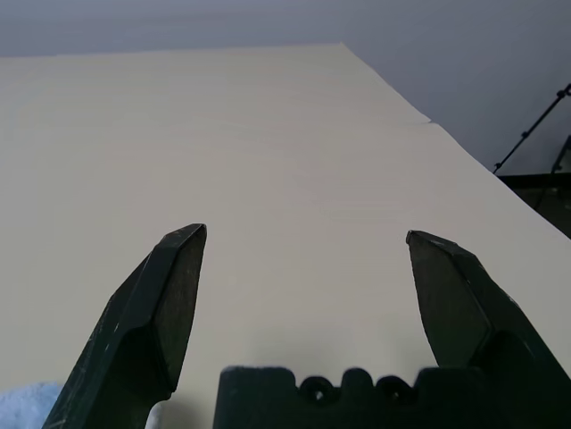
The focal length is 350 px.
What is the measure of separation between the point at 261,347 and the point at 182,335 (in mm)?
114

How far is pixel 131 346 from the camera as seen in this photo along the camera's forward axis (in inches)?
2.76

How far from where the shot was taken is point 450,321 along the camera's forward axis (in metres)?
0.093

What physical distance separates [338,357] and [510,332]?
12.5 cm

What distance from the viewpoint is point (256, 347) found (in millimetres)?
196

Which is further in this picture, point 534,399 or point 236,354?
point 236,354

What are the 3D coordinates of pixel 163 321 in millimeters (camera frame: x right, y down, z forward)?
(-26, 24, 78)

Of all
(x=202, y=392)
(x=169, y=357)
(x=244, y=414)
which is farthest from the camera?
(x=202, y=392)

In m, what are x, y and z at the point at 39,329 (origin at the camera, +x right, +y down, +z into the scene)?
(-0.150, 0.071, 0.216)

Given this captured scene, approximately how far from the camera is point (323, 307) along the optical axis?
0.699 ft

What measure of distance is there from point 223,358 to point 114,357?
139 mm

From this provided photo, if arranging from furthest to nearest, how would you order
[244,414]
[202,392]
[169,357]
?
[202,392] > [169,357] > [244,414]

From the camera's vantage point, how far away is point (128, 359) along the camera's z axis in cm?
6.9

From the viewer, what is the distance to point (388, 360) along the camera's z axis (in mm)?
183

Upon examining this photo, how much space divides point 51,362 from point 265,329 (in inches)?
4.80

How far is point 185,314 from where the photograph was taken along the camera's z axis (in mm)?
95

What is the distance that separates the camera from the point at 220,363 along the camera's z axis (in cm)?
19.1

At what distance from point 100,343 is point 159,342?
0.012 metres

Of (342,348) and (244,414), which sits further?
(342,348)

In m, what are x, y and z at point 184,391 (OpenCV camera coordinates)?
(-0.050, 0.092, 0.180)

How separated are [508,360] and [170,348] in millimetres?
75

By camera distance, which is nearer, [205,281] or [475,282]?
[475,282]

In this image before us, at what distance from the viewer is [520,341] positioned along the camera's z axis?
0.072 m
